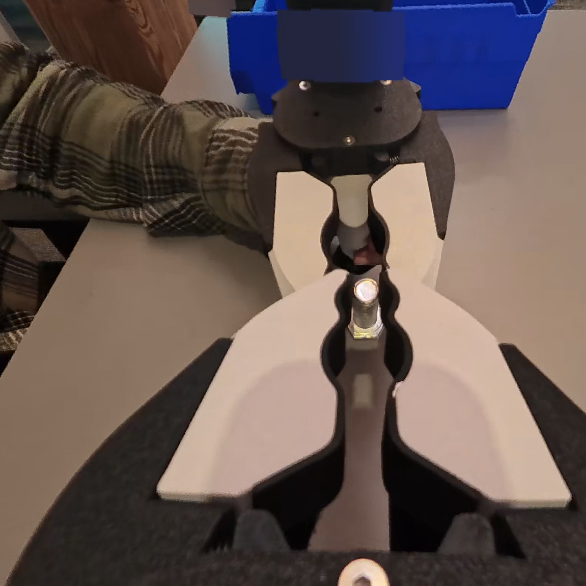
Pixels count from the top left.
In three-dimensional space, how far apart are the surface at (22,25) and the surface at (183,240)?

It's about 283.4 cm.

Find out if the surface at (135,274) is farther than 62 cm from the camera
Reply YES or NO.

NO

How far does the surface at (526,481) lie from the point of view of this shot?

5.9 cm, roughly.

